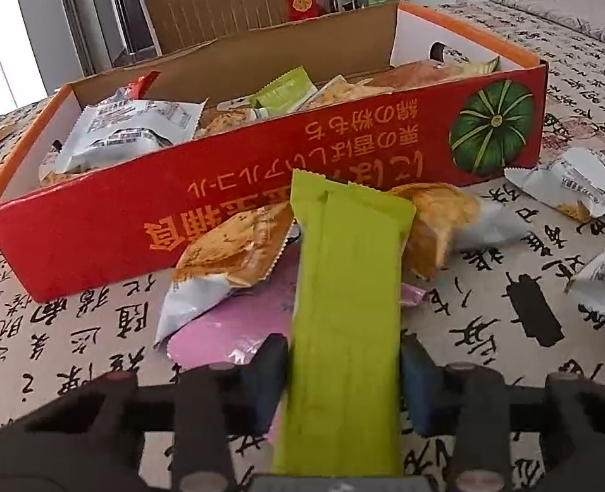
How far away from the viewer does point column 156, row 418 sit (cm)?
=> Point column 156, row 418 sits about 9.4 cm away.
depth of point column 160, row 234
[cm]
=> 23.7 cm, roughly.
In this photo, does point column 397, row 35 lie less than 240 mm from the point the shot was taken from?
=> nope
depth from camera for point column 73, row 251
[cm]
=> The camera is 23.2 cm from point column 73, row 251.
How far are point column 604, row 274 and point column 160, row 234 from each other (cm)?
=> About 20.5 cm apart.
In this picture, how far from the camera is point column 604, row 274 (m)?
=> About 0.146 m.
